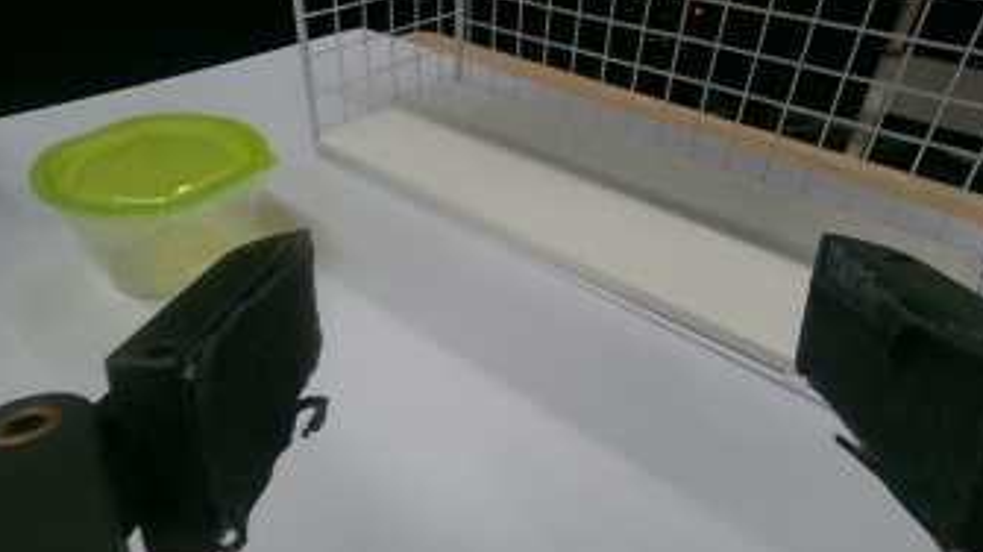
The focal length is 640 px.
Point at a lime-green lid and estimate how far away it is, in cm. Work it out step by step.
Location: (148, 165)
Edge pixels: (33, 164), (271, 164)
Span in pixels = 271 - 33 = 238 px
Real span: about 11.2 cm
Depth = focal length * real span / span in pixels = 640 * 11.2 / 238 = 30.1 cm
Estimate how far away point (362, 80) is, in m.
0.577
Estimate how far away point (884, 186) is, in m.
0.451
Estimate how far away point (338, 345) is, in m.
0.301
